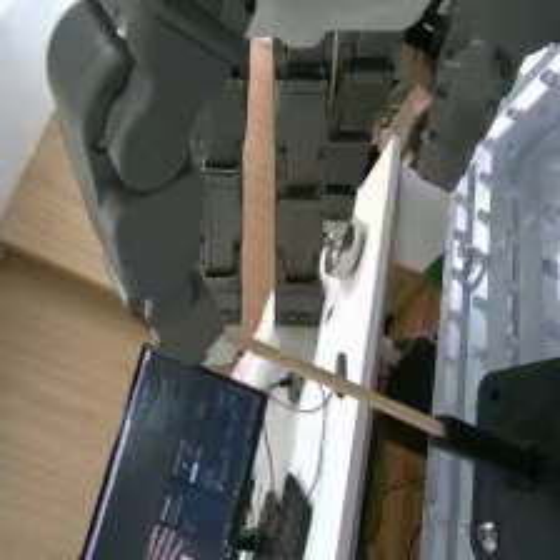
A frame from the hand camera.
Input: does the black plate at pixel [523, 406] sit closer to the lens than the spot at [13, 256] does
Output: Yes
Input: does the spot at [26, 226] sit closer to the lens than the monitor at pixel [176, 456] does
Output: No
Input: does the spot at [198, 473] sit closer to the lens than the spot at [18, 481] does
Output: Yes
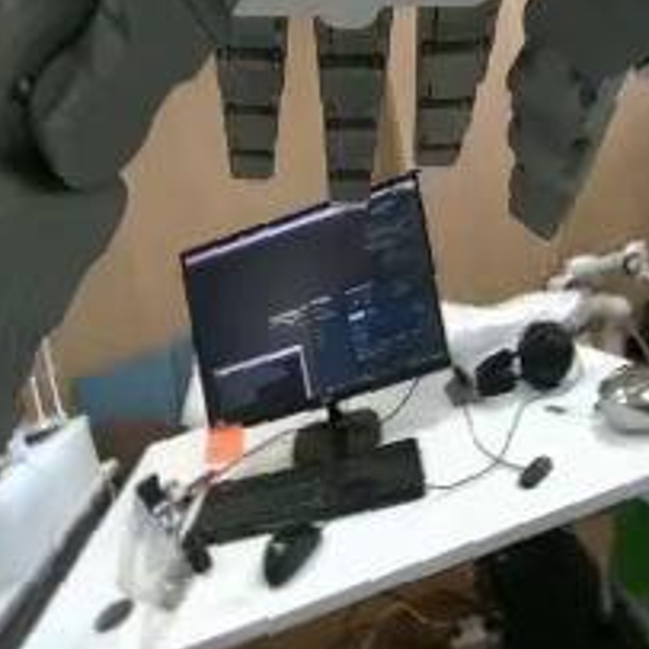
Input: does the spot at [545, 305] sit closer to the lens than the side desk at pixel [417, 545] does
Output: No
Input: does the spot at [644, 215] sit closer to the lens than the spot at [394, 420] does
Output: No
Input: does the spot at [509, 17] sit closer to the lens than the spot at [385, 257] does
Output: No
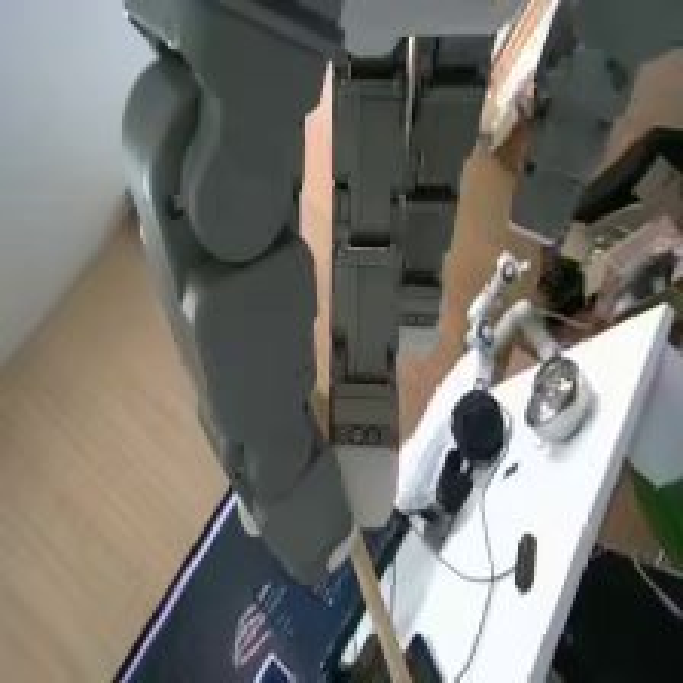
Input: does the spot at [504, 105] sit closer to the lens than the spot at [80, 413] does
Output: No
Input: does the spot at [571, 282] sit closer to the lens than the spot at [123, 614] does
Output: No
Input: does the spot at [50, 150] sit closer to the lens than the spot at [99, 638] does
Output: Yes
